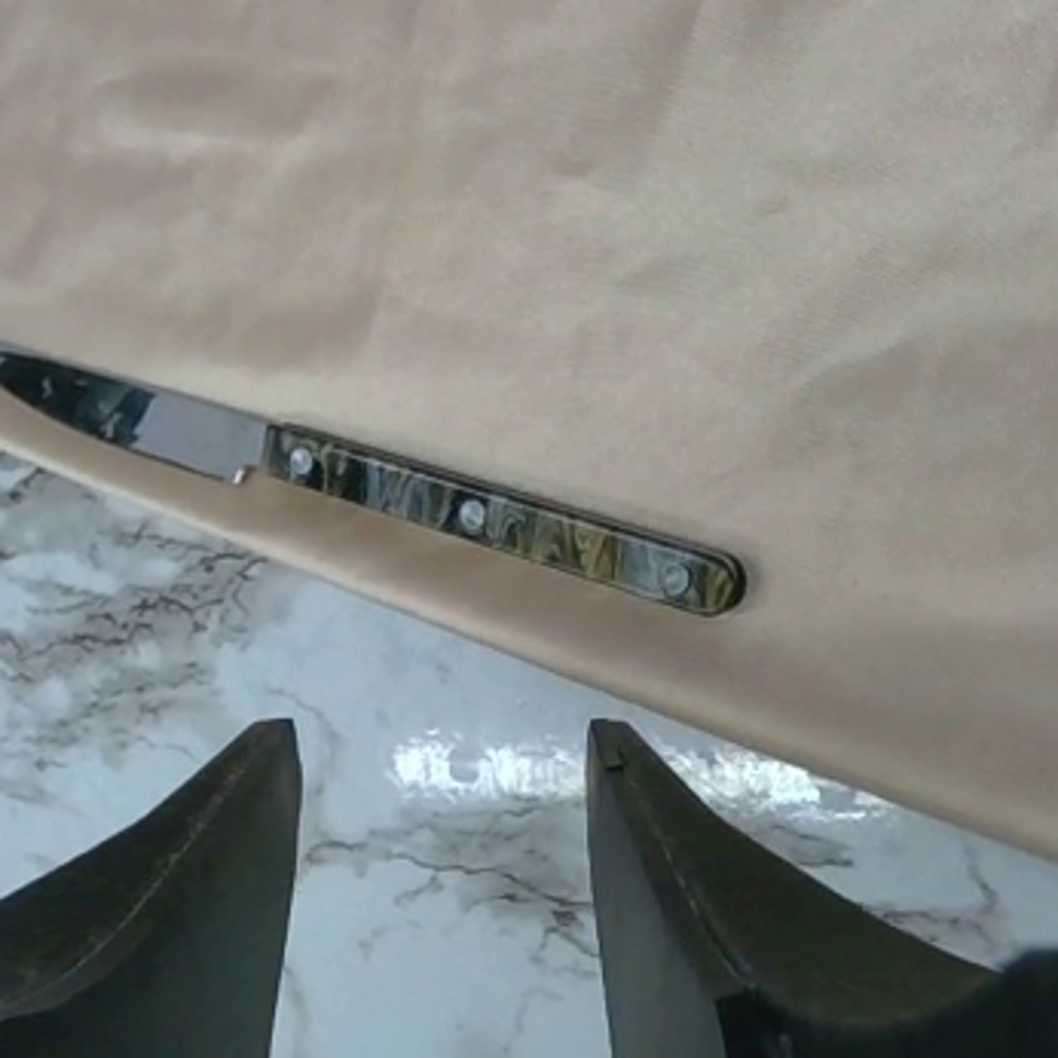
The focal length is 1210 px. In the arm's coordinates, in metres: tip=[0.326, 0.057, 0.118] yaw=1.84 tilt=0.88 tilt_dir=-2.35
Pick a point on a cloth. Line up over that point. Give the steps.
Cloth: pixel (940, 233)
Where the gripper would land: (723, 625)
Gap right in the image ≈ 0.038 m
Gap up in the image ≈ 0.071 m
Image right, in the arm's axes = (cos(yaw), sin(yaw)) = (cos(1.84), sin(1.84)) = (-0.266, 0.964)
Image up, in the arm's axes = (-sin(yaw), cos(yaw)) = (-0.964, -0.266)
Move = gap right × image right + gap up × image up = 0.038 × (-0.266, 0.964) + 0.071 × (-0.964, -0.266) = (-0.079, 0.018) m
Target = tip + move = (0.326, 0.057) + (-0.079, 0.018) = (0.247, 0.075) m
Distance to move = √((-0.079)² + 0.018²) = 0.081 m
Lined up already (within 0.02 m)? 0.081 ≥ 0.02, so no
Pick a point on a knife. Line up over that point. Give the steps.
Knife: pixel (191, 432)
Where the gripper would land: (723, 625)
Gap right in the image ≈ -0.138 m
Gap up in the image ≈ 0.038 m
Image right, in the arm's axes = (cos(yaw), sin(yaw)) = (cos(1.84), sin(1.84)) = (-0.266, 0.964)
Image up, in the arm's axes = (-sin(yaw), cos(yaw)) = (-0.964, -0.266)
Move = gap right × image right + gap up × image up = -0.138 × (-0.266, 0.964) + 0.038 × (-0.964, -0.266) = (0.000, -0.143) m
Target = tip + move = (0.326, 0.057) + (0.000, -0.143) = (0.326, -0.086) m
Distance to move = √(0.000² + (-0.143)²) = 0.143 m
Lined up already (within 0.02 m)? 0.143 ≥ 0.02, so no
